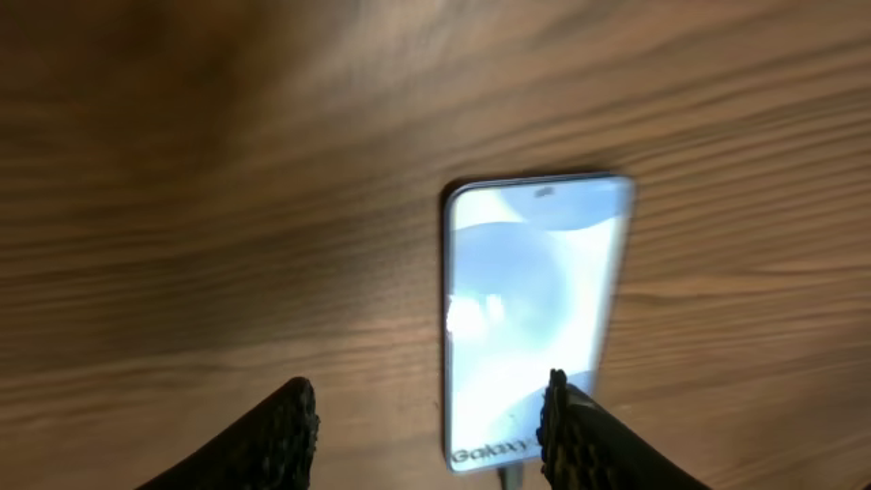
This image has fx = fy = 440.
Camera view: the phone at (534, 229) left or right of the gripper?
right
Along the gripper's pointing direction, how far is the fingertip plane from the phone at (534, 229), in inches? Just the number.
3.4
